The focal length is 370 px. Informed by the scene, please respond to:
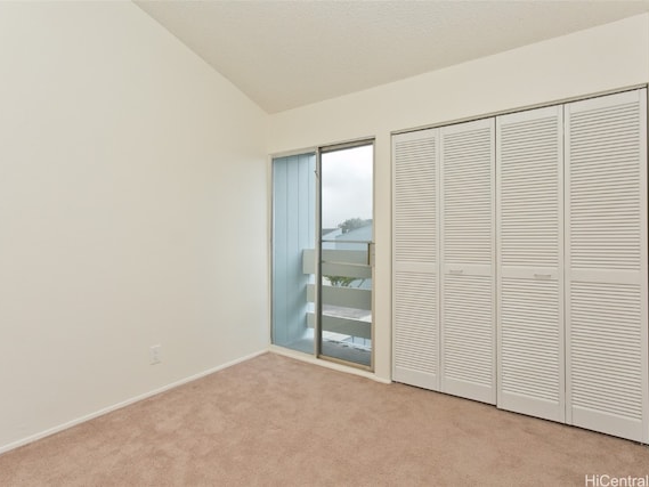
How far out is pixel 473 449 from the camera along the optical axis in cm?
204

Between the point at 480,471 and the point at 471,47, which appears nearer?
the point at 480,471

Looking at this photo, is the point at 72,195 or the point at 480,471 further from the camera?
the point at 72,195

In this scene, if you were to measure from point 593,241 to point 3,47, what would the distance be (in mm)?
3549

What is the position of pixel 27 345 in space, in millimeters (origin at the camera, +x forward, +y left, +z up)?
(2095, 1729, -592)

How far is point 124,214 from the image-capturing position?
2568mm

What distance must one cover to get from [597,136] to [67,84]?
3.24m

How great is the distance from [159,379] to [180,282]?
0.75 m

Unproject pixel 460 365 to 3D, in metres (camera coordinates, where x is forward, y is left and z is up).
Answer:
(2.70, -0.98, -0.89)

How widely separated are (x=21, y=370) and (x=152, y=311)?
0.85 meters

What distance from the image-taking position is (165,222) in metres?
2.84

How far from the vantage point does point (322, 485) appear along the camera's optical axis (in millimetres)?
1744

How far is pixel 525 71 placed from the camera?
241 cm

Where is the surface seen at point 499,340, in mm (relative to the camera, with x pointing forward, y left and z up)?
(2549, -1187, -661)

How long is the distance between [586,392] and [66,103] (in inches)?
143

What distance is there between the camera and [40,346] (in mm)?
2147

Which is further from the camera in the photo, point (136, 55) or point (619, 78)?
point (136, 55)

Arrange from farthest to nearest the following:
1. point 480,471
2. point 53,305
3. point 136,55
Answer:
1. point 136,55
2. point 53,305
3. point 480,471

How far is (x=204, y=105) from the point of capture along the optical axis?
124 inches

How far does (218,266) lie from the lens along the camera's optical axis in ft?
10.8

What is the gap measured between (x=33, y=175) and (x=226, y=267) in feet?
5.29

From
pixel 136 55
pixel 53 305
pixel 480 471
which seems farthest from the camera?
pixel 136 55

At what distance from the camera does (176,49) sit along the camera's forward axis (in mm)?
2901
